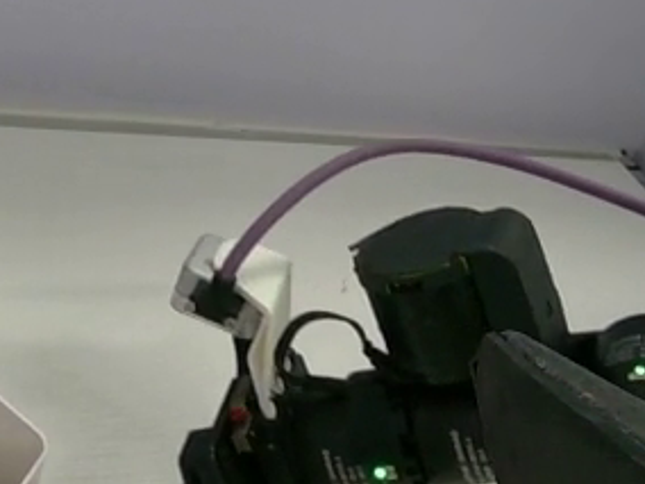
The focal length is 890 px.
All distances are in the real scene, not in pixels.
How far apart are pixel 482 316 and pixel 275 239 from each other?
0.381m

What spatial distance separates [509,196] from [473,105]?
0.377 feet

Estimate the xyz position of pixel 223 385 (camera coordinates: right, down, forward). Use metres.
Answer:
(-0.065, 0.093, 0.575)

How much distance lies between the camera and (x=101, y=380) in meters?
0.542

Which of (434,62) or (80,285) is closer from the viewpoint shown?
(80,285)

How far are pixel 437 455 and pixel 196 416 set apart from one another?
217 mm

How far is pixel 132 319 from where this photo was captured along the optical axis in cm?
58.9

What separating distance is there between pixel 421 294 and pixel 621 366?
7.8 centimetres

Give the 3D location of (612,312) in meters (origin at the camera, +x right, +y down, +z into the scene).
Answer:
(0.251, 0.062, 0.795)

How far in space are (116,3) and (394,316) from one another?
1.533ft

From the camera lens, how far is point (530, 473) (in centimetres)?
12.7

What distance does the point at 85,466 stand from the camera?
49.3 centimetres

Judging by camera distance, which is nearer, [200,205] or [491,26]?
[200,205]

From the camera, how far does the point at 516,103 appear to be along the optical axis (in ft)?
3.155

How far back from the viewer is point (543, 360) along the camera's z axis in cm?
12.7

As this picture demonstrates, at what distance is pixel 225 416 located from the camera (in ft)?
1.225

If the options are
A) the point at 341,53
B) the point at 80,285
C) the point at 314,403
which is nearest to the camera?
the point at 314,403

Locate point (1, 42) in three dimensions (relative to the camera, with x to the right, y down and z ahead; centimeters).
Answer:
(-25.8, -16.0, 69.4)

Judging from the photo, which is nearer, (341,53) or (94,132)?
(94,132)

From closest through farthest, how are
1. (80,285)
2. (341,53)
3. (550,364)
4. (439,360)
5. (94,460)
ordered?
(550,364)
(439,360)
(94,460)
(80,285)
(341,53)

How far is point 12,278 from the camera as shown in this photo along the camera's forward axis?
57.6 centimetres

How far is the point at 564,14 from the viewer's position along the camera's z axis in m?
0.901

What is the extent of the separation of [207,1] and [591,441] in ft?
2.252
